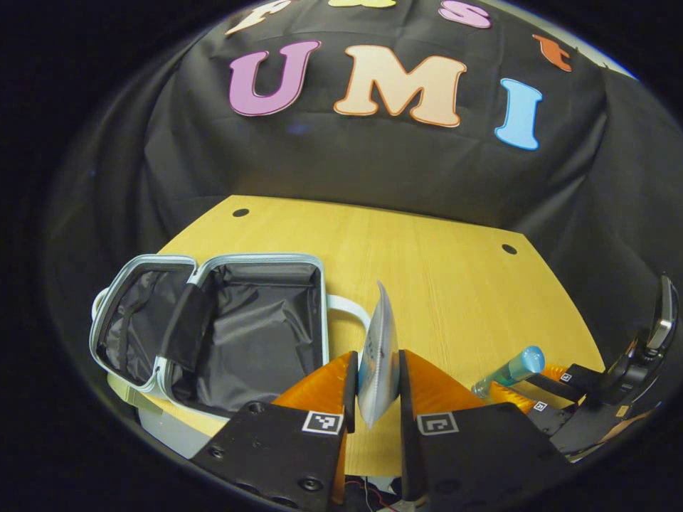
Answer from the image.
Q1. Camera-to-spot at column 208, row 242 range? Spell it out.
A1. five hundred forty-two millimetres

Q2. Distance of the spot at column 402, row 336 from the lens? Spell it out.
A2. three hundred thirty-three millimetres

Q3. Camera distance of the spot at column 485, row 368? Spell it out.
A3. two hundred seventy millimetres

Q4. Tell which is farther away: the spot at column 277, row 368 or the spot at column 253, row 112.
A4. the spot at column 253, row 112

Q5. Between the spot at column 412, row 272 and the spot at column 253, row 112, what's the distance? Spell it out.
A5. six hundred eighty-one millimetres

Q6. What distance separates the spot at column 440, row 237 from the camera? Spell it out.
A6. five hundred ninety-six millimetres

Q7. Is the spot at column 412, row 272 in excess of 800 millimetres from the lens? True or false?
A7. false

